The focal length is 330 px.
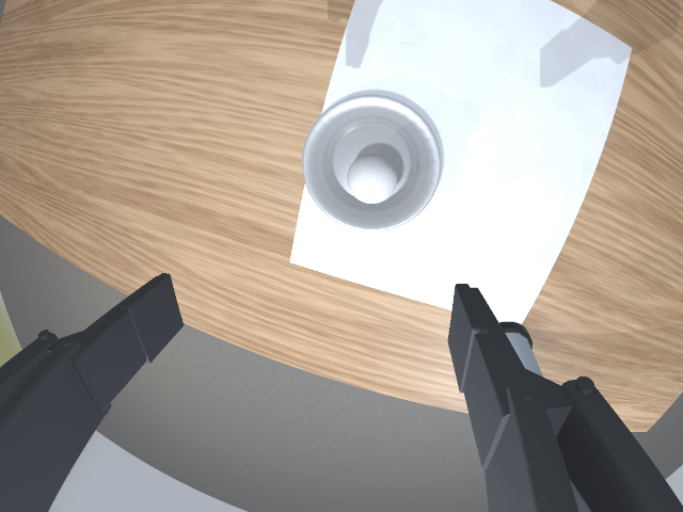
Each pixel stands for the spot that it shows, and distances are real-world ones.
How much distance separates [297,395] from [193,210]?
173.8 cm

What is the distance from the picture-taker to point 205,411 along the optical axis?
2257mm

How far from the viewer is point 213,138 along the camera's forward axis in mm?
408

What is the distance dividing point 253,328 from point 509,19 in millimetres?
577

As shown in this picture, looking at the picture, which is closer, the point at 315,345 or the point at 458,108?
the point at 458,108

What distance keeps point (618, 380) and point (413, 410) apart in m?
1.530

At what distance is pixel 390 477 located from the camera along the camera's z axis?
86.06 inches

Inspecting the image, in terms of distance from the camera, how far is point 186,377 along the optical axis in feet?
6.939

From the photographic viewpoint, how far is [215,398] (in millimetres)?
2142

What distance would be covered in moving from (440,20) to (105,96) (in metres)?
0.530

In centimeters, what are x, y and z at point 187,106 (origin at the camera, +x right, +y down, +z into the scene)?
(-22.3, -20.8, 39.6)

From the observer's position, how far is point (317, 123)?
35.8cm

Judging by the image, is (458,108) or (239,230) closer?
(458,108)

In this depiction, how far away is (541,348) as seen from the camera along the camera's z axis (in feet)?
1.431

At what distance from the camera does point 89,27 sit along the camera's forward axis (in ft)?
1.196

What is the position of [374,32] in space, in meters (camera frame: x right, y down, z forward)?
(0.030, -0.259, 0.317)

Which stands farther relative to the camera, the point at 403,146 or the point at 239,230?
the point at 239,230
